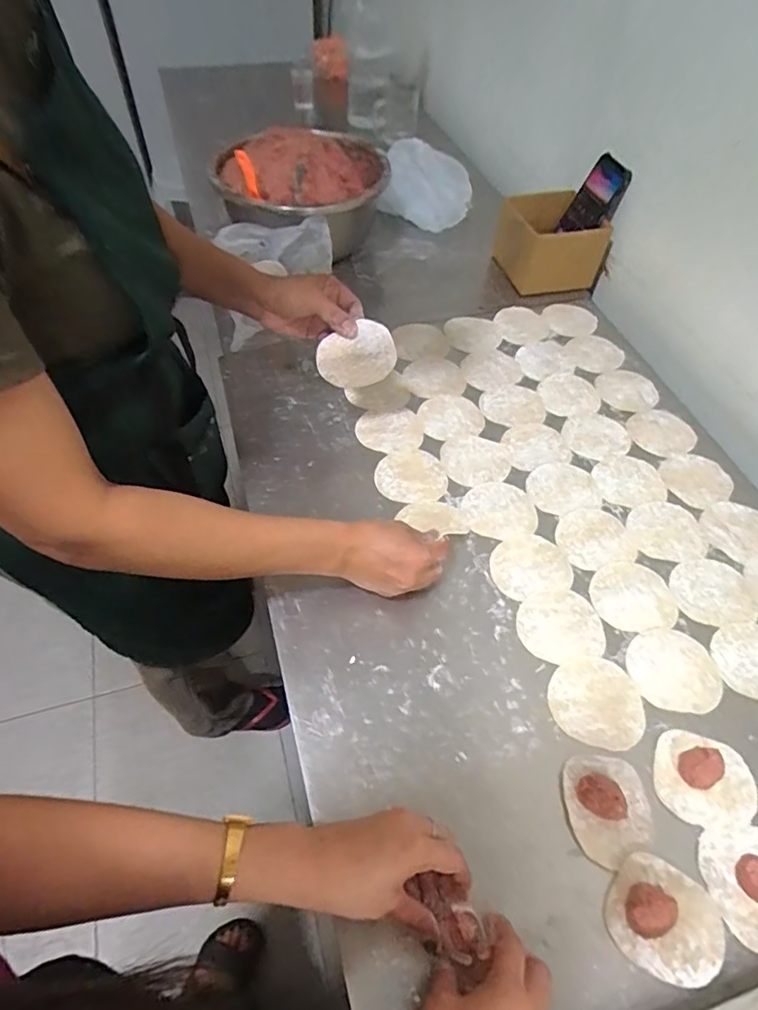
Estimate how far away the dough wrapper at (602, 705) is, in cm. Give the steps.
Edge pixels: (547, 703), (643, 703)
Real size ≈ 9.0 cm
Size in pixels = 643 - 547 = 96 px
Focal length ≈ 550 px
Depth = focal length * real size / size in pixels = 550 * 9.0 / 96 = 51.6 cm
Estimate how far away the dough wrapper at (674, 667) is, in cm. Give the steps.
Edge pixels: (626, 671), (718, 671)
Real size ≈ 9.1 cm
Size in pixels = 718 - 626 = 92 px
Depth = focal length * real size / size in pixels = 550 * 9.1 / 92 = 54.4 cm
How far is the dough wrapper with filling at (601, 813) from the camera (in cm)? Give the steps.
Edge pixels: (607, 755), (607, 870)
Real size ≈ 9.6 cm
Size in pixels = 870 - 755 = 115 px
Depth = focal length * real size / size in pixels = 550 * 9.6 / 115 = 45.9 cm
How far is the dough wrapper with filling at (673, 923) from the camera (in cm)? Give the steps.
Edge pixels: (609, 887), (724, 963)
Real size ≈ 10.4 cm
Size in pixels = sqrt((724 - 609)^2 + (963 - 887)^2) = 138 px
Depth = focal length * real size / size in pixels = 550 * 10.4 / 138 = 41.4 cm
